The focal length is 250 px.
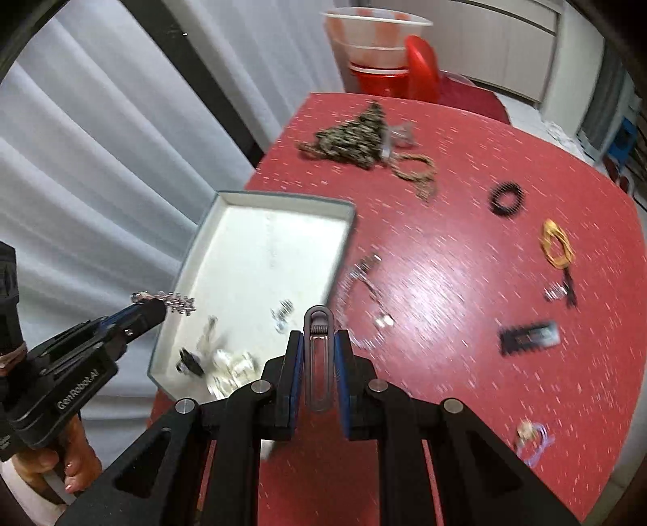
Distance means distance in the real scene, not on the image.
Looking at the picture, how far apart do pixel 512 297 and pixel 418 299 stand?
0.11 meters

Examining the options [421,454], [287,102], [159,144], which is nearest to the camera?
[421,454]

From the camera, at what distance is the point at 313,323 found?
12.9cm

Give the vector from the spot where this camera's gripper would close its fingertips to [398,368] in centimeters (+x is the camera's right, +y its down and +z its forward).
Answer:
(8.0, 5.6, 9.9)

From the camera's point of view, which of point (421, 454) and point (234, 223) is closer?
point (421, 454)

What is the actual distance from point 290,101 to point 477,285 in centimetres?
70.0

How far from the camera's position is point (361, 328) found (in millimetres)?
252

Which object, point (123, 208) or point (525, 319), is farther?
point (123, 208)

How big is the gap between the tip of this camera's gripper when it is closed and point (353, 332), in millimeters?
131

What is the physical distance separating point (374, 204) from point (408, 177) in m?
0.06

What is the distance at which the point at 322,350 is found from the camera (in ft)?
0.41

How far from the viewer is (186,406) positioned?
0.07m

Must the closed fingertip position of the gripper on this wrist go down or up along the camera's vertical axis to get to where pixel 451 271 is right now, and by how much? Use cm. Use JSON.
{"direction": "up", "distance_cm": 4.1}

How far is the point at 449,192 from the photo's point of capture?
0.27 metres

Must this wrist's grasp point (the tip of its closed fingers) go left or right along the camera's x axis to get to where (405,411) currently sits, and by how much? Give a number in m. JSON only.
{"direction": "right", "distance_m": 0.027}

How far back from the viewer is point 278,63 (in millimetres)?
498

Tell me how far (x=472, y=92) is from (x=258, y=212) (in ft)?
3.12

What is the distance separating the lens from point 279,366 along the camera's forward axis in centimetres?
9.4

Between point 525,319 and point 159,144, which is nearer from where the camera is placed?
point 525,319

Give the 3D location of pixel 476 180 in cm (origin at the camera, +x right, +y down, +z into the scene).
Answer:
(21.3, -12.8, 26.5)

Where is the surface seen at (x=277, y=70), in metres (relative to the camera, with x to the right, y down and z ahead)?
(-0.109, -0.566, 0.505)

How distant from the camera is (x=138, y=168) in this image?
32.9 centimetres

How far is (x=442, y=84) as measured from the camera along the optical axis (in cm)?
65.1

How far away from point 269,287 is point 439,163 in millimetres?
281

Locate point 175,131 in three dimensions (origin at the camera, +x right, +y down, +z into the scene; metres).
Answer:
(-0.270, -0.276, 0.359)

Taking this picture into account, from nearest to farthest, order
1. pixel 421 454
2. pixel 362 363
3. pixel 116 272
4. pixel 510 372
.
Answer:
pixel 421 454 → pixel 362 363 → pixel 510 372 → pixel 116 272

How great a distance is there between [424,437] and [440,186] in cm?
29.7
